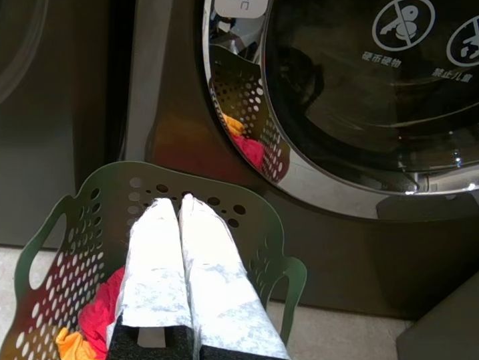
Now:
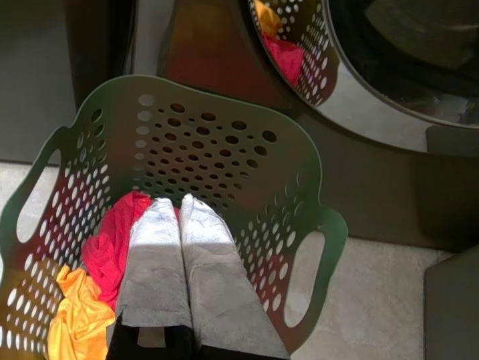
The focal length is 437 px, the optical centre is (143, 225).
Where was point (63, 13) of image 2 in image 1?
[71, 115]
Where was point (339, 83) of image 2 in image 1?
[291, 165]
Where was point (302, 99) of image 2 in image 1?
[267, 180]
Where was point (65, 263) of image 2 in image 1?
[64, 326]
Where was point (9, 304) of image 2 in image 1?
[17, 346]
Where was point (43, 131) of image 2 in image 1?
[46, 216]
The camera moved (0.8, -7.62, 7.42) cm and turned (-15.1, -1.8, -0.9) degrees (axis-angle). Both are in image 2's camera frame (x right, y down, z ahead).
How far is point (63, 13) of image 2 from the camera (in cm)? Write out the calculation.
In image 1: (71, 115)
Lens distortion: small
With the camera's turn undone = (71, 115) rotated by (15.1, 1.8, 0.9) degrees = (81, -20)
Disparity in y = -20 − 13 = -33 px
Pixels from centre = -20 − 225 = -245 px
Depth = (focal length × move down − pixels from centre × move ahead) / disparity = (437 × (-7.62) − (-245) × 7.42) / (-33) = (-3329.94 − (-1817.9)) / (-33) = -1512.04 / (-33) = 45.8 cm
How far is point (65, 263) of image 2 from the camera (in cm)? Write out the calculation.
In image 1: (64, 326)
Lens distortion: small
With the camera's turn undone = (64, 326) rotated by (15.1, 1.8, 0.9) degrees = (79, 208)
Disparity in y = 208 − 263 = -55 px
Pixels from centre = 208 − 225 = -17 px
Depth = (focal length × move down − pixels from centre × move ahead) / disparity = (437 × (-7.62) − (-17) × 7.42) / (-55) = (-3329.94 − (-126.14)) / (-55) = -3203.8 / (-55) = 58.3 cm
